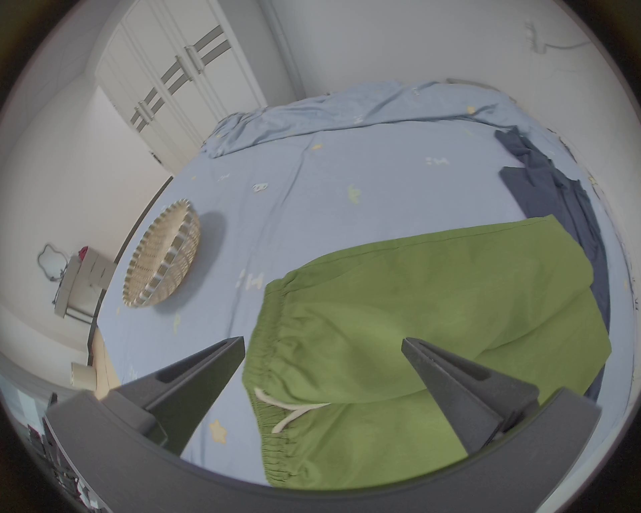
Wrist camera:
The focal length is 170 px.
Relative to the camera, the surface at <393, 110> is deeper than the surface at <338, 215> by 111mm.
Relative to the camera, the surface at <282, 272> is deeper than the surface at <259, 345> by 93mm.
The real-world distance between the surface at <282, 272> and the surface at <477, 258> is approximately 278mm.
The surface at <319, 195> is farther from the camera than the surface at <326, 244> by 59mm.
